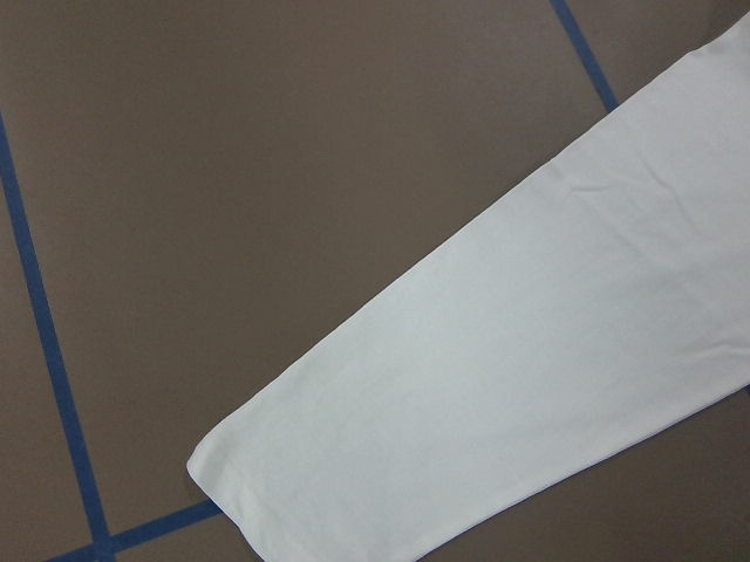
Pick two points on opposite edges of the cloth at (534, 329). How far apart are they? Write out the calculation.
Real size ≈ 16.8 cm
Edges: (459, 232), (625, 447)
Size in pixels = √((625 − 459)² + (447 − 232)²) = 272 px
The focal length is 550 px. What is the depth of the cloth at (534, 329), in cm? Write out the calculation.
Depth = focal length × real size / size in pixels = 550 × 16.8 / 272 = 34.0 cm
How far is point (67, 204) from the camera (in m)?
0.363
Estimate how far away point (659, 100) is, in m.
0.378
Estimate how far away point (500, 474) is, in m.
0.330
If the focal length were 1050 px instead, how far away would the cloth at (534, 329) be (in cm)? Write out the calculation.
Depth = focal length × real size / size in pixels = 1050 × 16.8 / 272 = 64.9 cm
